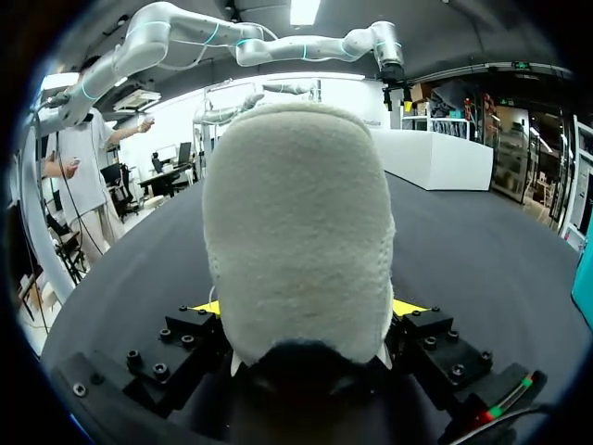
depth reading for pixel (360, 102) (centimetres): 391
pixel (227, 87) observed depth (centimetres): 347
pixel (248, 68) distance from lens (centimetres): 322
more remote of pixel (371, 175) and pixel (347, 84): pixel (347, 84)
